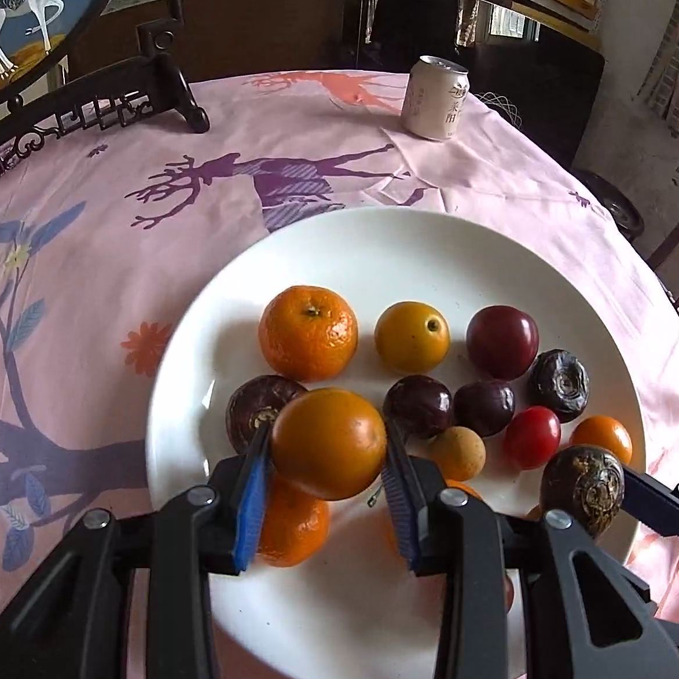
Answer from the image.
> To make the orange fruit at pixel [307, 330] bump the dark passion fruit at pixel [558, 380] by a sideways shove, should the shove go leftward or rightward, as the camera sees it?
rightward
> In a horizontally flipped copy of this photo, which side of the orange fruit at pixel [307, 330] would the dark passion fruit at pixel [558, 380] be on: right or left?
left
